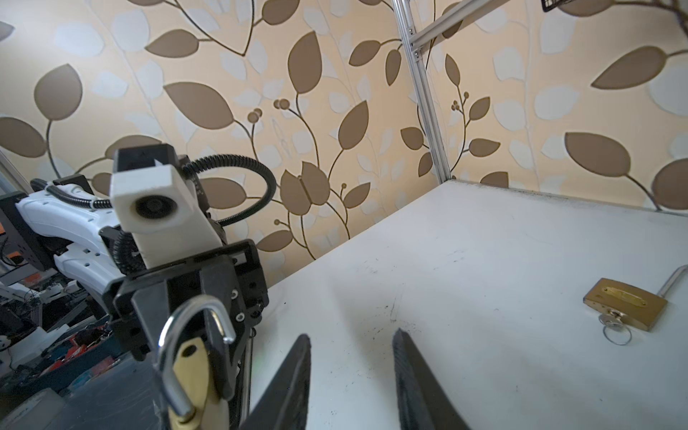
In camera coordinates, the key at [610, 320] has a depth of 28.3 cm.
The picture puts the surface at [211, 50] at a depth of 59.2 cm.
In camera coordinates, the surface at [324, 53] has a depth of 68.0 cm.
